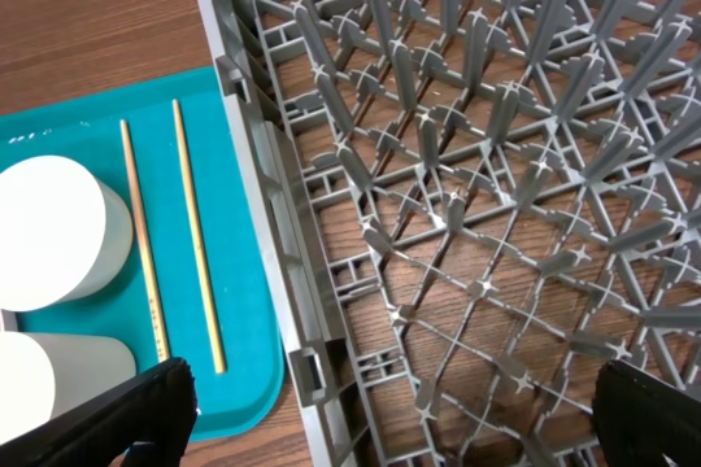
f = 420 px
### Left or right: which way does the thin wooden chopstick @ [210, 317] travel to reach the teal tray @ [69, 129] in this shot?
Left.

### i want the thin wooden chopstick @ [210, 317] where the grey dish rack @ [684, 91] is. how far left/right, up/down and forward/back in camera terms?
Right: 35.8 centimeters, up: 17.1 centimeters, back: 2.5 centimeters.

### If the robot picked up the thin wooden chopstick @ [210, 317], which way would it have to carry it in the image to reach the teal tray @ [69, 129], down or up?
Up.

